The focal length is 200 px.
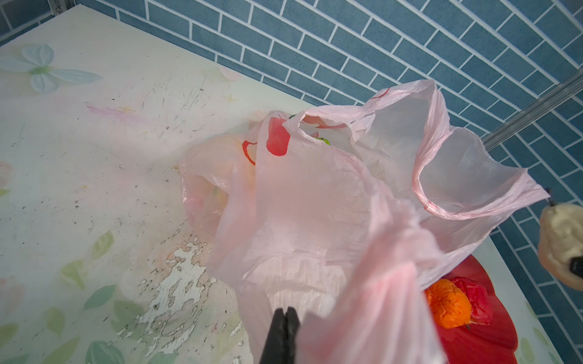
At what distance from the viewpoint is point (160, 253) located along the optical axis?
0.249 metres

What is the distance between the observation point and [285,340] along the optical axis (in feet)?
0.236

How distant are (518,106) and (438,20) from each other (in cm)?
44.1

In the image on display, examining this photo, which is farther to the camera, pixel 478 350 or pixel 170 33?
pixel 170 33

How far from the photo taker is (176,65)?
0.453 metres

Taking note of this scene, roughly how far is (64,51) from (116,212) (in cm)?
32.7

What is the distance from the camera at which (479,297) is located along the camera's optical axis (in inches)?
13.55

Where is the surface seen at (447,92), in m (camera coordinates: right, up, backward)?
(0.489, 0.289, -0.614)

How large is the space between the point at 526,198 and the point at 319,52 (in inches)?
20.23

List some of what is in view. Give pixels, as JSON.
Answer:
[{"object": "plastic bag", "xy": [299, 205]}]

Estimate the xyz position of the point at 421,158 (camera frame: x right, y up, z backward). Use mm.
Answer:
(126, 32, -189)

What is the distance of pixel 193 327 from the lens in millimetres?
224

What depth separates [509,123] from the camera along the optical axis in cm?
69.3

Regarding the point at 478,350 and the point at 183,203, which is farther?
the point at 478,350

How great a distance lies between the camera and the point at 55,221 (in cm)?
22.5

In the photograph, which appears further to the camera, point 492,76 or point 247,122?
point 492,76

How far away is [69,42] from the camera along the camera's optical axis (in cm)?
37.2

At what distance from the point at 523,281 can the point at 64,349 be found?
99.5cm
